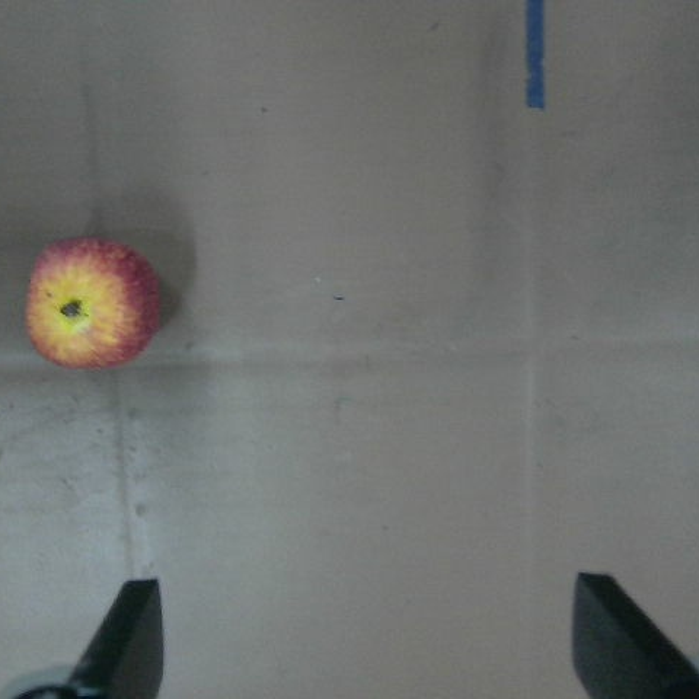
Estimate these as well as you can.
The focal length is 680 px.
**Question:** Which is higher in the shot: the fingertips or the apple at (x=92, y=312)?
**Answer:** The apple at (x=92, y=312)

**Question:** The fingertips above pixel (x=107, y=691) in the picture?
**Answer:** Yes

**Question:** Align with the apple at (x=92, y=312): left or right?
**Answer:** Left

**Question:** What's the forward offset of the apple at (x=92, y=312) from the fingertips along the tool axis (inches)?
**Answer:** Approx. 7.0 inches

